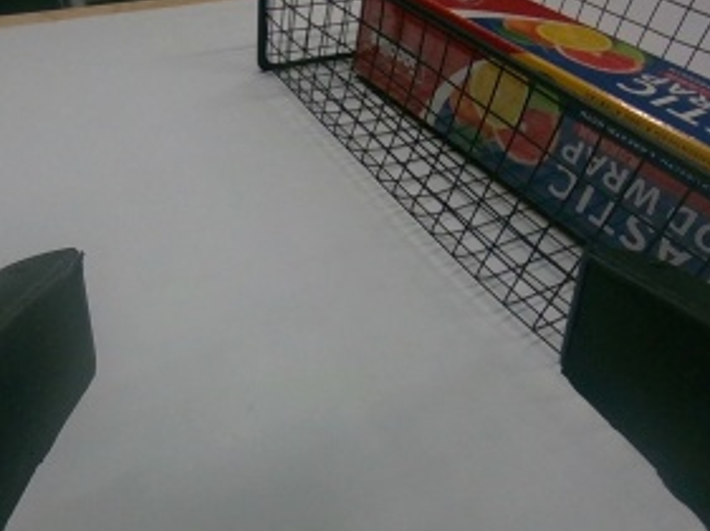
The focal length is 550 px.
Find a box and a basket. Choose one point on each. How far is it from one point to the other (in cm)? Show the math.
Box: at (435, 64), depth ≈ 26.7 cm
Basket: at (458, 198), depth ≈ 24.8 cm
Difference in the image plane ≈ 6.9 cm
Depth difference = 26.7 − 24.8 = 1.9 cm
Total distance = √(difference in the image plane² + depth difference²) = √(6.9² + 1.9²) = 7.2 cm
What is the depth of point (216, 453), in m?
0.15
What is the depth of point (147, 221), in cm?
22.0
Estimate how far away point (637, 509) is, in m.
0.15
